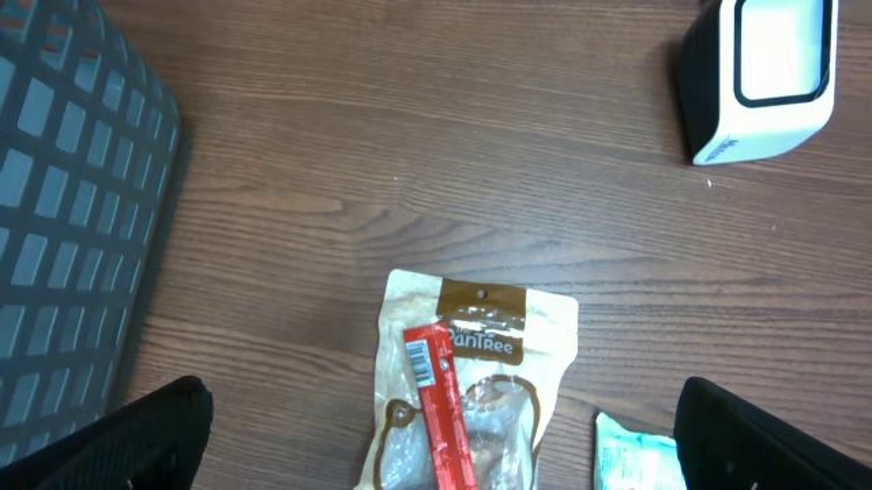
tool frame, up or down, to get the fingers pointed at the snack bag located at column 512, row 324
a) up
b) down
b
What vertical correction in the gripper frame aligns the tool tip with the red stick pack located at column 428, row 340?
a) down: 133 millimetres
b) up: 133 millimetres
a
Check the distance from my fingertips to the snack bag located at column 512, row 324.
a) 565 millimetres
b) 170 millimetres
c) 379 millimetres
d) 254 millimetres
d
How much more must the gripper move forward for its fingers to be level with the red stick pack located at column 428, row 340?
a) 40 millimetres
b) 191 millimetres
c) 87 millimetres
b
